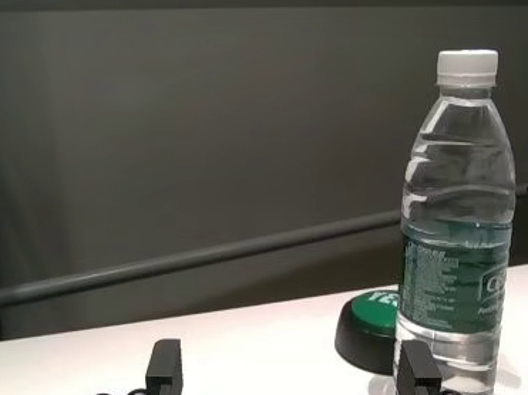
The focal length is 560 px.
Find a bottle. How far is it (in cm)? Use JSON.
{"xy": [460, 235], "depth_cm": 30.6}
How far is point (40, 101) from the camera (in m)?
0.804
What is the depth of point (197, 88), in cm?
89.3
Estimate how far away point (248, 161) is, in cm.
96.1
